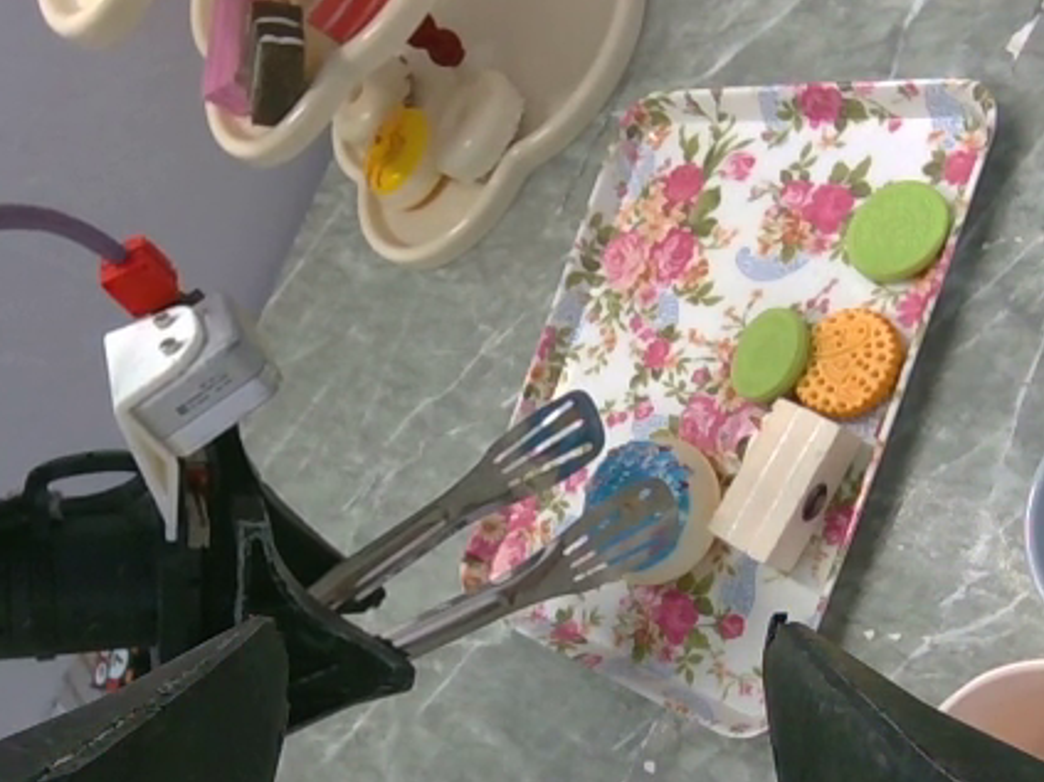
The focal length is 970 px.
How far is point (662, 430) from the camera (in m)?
0.482
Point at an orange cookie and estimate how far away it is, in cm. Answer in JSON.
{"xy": [855, 358], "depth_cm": 41.2}
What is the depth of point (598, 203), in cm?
53.7
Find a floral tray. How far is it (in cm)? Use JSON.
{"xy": [724, 198], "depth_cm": 49.3}
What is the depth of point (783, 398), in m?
0.437
